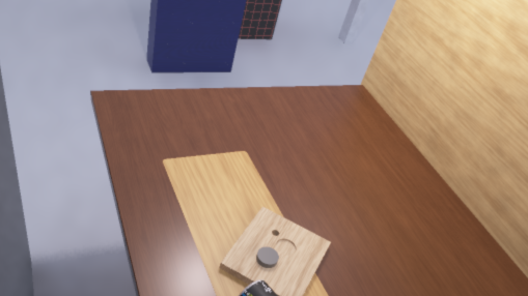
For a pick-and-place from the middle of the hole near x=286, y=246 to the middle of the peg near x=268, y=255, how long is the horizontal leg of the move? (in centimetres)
6

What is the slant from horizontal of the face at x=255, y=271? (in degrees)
0

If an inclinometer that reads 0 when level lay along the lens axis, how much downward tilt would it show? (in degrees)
38

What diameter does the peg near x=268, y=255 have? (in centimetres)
5

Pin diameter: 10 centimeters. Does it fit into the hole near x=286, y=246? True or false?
False.

